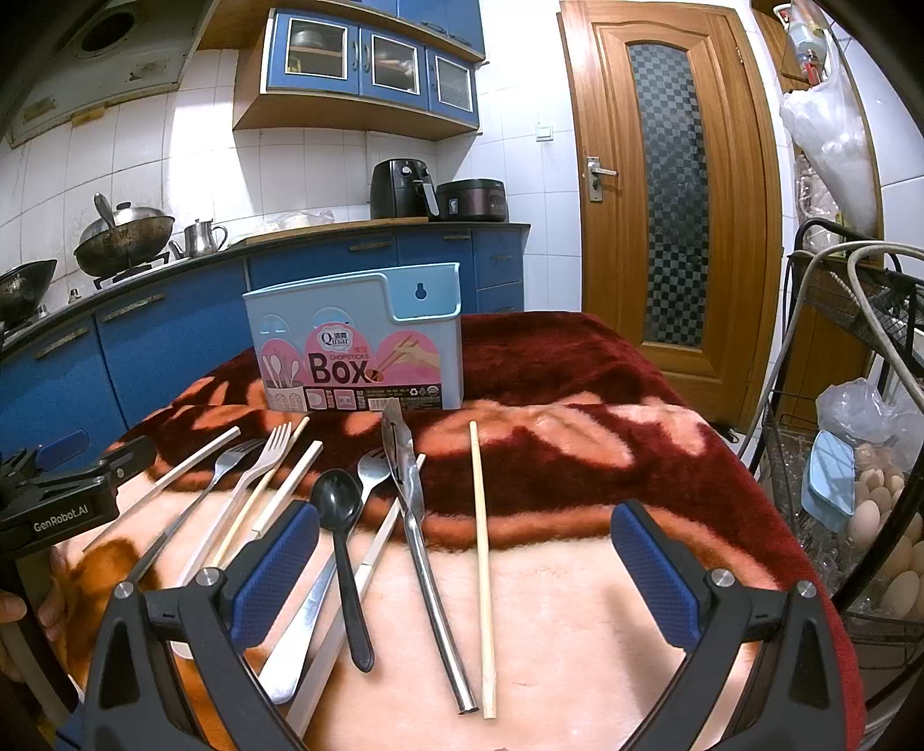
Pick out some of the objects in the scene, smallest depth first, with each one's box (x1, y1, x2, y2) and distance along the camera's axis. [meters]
1. metal fork: [259, 448, 390, 705], 0.087 m
2. wooden chopstick: [470, 421, 497, 719], 0.092 m
3. black spoon: [311, 469, 375, 672], 0.172 m
4. metal tongs: [382, 398, 478, 714], 0.186 m
5. white plastic fork: [172, 422, 292, 659], 0.227 m
6. metal kettle: [169, 219, 228, 259], 0.797 m
7. black air fryer: [370, 158, 439, 219], 1.130 m
8. black air fryer: [436, 179, 508, 222], 1.314 m

